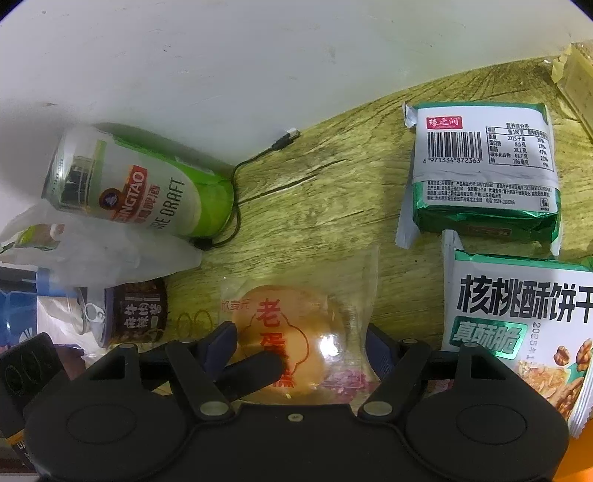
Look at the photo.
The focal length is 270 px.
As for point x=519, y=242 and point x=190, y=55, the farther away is point x=190, y=55.
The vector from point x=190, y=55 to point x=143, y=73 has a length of 3 cm.
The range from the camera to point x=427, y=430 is 4 cm.
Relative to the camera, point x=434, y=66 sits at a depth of 15 cm.
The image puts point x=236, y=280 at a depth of 23 cm.
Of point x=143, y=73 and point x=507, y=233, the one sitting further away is point x=143, y=73.
